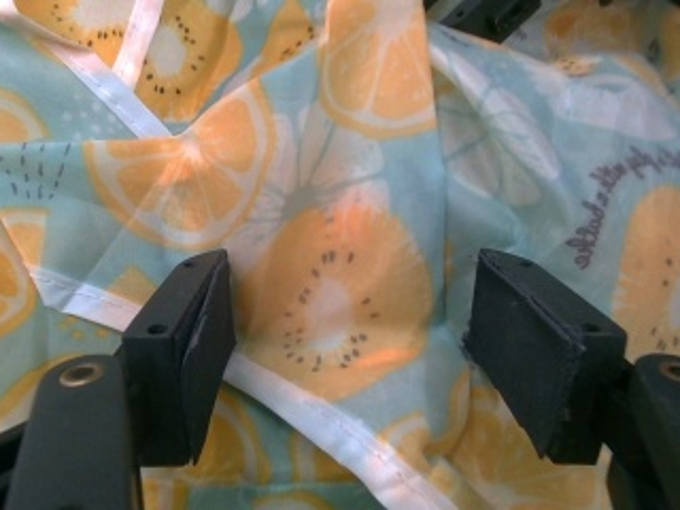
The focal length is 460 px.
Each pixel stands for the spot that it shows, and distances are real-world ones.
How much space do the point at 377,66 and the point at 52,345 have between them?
11.9cm

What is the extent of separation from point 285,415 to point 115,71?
0.398ft

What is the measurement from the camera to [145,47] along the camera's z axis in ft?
0.487

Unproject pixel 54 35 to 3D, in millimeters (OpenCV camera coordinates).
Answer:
(-89, -69, 137)

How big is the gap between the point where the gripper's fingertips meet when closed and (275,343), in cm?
2.4

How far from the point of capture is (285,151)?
115mm

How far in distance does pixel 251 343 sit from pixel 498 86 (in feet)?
0.337

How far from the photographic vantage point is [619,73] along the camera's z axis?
14.7 cm

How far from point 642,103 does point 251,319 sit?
0.128 m

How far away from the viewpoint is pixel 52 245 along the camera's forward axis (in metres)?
0.119

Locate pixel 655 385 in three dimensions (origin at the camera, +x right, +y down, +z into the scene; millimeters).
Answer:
(44, 18, 68)

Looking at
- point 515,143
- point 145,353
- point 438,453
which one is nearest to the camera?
point 145,353

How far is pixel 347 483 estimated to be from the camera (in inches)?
4.12

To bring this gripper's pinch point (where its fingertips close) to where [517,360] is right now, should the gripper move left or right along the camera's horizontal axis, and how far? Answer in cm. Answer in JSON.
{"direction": "right", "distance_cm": 3.2}

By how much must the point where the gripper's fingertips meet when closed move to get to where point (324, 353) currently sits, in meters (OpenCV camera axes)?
(-0.006, 0.016, -0.004)

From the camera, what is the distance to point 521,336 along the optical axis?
0.088 m

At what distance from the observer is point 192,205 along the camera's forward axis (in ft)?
0.389

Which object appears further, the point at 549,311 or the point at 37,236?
the point at 37,236

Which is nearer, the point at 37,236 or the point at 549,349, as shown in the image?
the point at 549,349

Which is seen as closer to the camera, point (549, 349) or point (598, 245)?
point (549, 349)

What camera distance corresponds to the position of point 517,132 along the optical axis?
13.8cm

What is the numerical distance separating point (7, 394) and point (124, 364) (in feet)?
0.219

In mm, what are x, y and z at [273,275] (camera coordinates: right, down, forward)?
(-17, 5, 118)

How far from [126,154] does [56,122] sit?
3.2 centimetres

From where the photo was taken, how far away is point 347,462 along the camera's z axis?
0.091 metres

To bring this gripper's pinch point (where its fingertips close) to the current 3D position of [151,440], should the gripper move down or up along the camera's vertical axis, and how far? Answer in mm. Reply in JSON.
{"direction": "down", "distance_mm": 23}

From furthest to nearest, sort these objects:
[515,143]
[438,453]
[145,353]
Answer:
1. [515,143]
2. [438,453]
3. [145,353]
